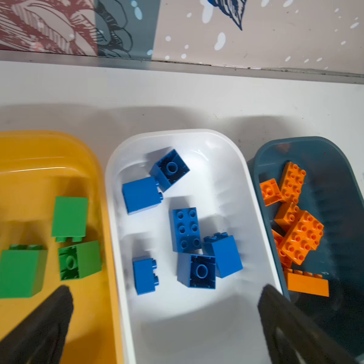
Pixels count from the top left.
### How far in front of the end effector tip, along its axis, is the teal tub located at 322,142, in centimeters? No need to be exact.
21 cm

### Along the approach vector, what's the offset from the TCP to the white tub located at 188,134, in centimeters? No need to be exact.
17 cm

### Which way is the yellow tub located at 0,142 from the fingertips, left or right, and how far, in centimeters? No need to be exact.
15 cm to the left

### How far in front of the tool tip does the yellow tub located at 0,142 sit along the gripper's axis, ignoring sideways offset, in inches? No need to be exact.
5 in

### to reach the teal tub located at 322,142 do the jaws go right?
Yep

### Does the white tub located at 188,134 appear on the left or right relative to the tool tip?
Right

